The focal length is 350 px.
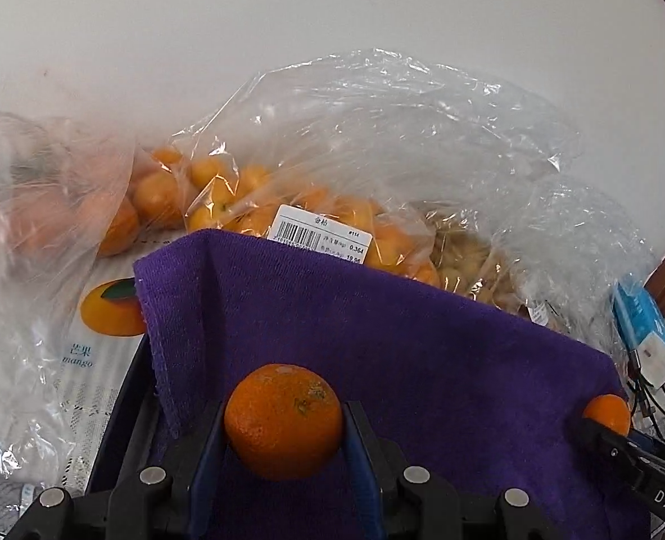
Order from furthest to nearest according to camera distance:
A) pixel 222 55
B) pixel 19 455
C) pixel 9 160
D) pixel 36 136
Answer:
pixel 222 55 > pixel 36 136 > pixel 9 160 > pixel 19 455

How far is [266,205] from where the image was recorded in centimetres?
19.8

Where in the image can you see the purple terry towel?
(402, 359)

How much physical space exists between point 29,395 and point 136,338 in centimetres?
6.3

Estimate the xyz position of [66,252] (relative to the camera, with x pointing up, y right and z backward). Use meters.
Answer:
(0.012, -0.116, -0.120)

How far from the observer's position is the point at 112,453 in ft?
0.27

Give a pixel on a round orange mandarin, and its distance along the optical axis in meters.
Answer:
[284,429], 0.091 meters

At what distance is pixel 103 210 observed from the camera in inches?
5.45

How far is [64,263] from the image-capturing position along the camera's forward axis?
11.7 cm

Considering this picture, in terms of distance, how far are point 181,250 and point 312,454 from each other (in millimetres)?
105

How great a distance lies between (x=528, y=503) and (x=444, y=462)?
9.3 cm

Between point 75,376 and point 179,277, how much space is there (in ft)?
0.23

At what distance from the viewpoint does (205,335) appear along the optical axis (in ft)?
0.46

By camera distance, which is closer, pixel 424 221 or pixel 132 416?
pixel 132 416

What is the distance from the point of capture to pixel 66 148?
150 millimetres

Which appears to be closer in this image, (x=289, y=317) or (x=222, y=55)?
(x=289, y=317)

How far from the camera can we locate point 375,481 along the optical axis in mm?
71

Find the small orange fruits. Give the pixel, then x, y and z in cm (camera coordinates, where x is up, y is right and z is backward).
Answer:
[171, 196], at (4.9, -9.7, -19.5)

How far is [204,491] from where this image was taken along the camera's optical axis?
67 millimetres

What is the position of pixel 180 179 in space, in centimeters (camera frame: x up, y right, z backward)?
(5.8, -9.1, -19.3)
